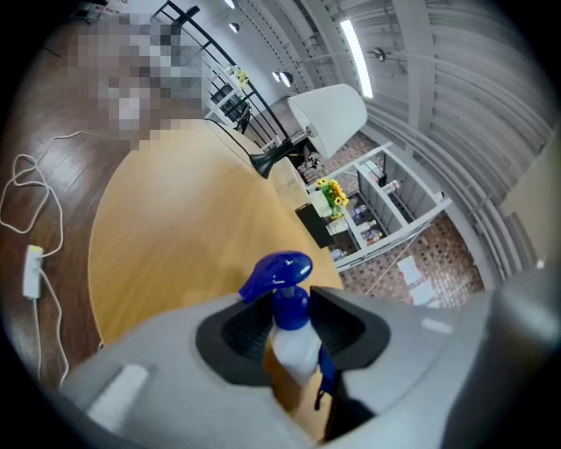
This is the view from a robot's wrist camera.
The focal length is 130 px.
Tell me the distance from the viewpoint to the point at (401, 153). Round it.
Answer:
170 centimetres.
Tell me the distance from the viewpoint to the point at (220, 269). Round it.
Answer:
13 centimetres.
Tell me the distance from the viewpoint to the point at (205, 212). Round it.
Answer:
15 centimetres.
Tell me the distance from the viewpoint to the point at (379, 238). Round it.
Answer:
111 centimetres.
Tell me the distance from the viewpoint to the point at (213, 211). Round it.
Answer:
16 centimetres.
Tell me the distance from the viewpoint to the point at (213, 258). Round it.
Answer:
13 centimetres.
